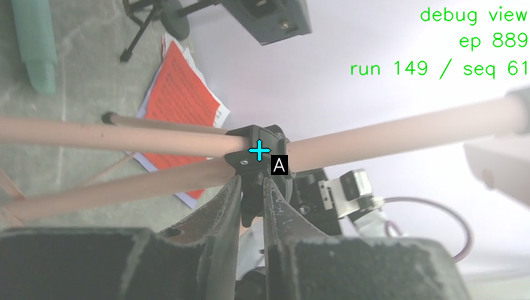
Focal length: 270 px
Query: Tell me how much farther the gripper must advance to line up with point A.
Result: 0.9 cm
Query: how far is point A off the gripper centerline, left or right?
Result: 0.4 cm to the right
